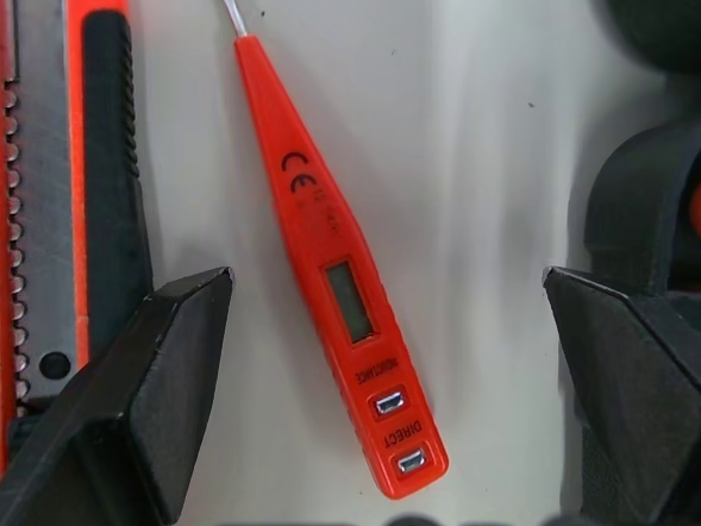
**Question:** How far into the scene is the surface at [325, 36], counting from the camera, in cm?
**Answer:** ~10.4 centimeters

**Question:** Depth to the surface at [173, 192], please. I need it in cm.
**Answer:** ~9.8 centimeters

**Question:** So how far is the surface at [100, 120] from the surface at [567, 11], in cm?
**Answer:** ~11.2 centimeters

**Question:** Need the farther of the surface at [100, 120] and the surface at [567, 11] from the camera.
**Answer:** The surface at [567, 11]

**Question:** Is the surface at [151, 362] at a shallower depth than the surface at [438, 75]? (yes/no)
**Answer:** Yes

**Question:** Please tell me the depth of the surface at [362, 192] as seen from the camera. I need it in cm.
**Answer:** ~10.7 centimeters

